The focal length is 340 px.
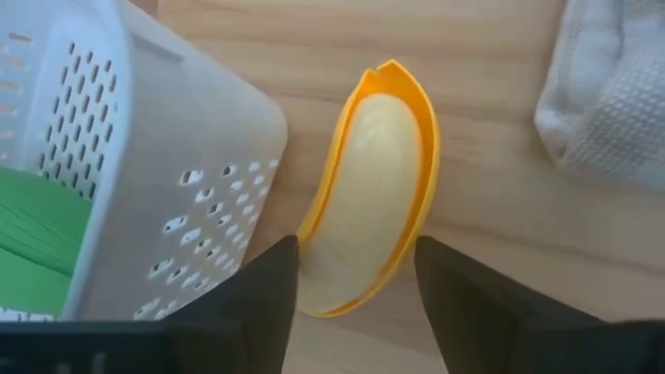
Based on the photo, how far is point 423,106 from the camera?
107mm

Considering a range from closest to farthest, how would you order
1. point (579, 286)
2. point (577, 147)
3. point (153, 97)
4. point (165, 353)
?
point (165, 353) < point (153, 97) < point (577, 147) < point (579, 286)

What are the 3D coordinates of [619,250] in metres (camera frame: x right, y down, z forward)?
(0.091, 0.019, 0.104)

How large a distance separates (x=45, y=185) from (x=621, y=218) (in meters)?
0.21

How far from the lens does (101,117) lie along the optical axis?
5.35 inches

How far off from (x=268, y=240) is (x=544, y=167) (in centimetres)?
9.9

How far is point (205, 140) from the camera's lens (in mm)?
81

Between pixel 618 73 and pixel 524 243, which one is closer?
pixel 618 73

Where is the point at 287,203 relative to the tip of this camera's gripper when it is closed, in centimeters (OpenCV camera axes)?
(-2.7, -1.3, 1.8)

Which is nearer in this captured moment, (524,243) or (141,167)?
(141,167)

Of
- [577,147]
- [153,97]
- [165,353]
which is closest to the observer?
[165,353]

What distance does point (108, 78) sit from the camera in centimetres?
13.2

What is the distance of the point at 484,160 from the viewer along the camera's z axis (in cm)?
11.0

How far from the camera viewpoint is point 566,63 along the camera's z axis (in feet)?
0.29

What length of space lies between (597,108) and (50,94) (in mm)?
193

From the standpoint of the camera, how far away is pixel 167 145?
70mm

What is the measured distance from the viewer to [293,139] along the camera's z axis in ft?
0.41

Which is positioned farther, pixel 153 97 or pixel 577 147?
pixel 577 147

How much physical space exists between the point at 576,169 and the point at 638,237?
0.115 ft

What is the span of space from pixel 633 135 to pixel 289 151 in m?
0.10

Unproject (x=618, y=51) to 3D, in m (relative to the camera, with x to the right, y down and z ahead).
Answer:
(0.067, -0.032, 0.077)

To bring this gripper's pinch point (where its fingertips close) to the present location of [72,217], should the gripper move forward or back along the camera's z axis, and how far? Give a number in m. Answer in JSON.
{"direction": "forward", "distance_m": 0.029}

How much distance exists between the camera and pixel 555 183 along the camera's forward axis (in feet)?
0.35

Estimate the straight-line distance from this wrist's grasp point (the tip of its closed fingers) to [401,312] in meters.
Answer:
0.03

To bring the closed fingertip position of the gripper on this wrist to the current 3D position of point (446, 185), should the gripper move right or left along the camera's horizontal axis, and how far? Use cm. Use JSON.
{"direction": "right", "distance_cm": 2.9}

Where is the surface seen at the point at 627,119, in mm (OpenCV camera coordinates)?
(67, -16, 75)

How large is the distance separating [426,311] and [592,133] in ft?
0.20
